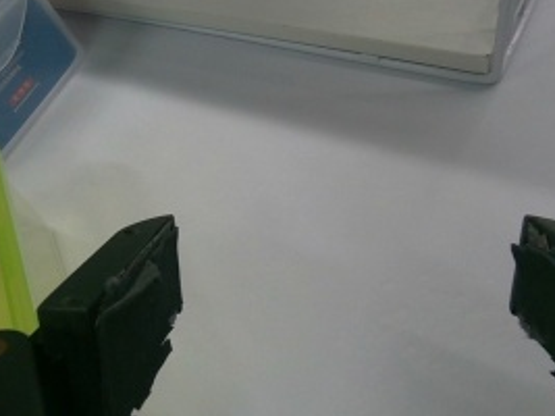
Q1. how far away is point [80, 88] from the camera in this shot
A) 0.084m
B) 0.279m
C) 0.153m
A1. B)

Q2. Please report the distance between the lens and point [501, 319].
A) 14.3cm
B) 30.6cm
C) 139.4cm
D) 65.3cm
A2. A)

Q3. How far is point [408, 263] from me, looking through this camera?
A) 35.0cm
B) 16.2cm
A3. B)

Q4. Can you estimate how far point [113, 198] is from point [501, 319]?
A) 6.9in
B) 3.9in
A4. A)

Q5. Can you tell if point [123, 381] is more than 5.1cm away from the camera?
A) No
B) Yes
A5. B)

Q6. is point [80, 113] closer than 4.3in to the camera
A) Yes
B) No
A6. B)

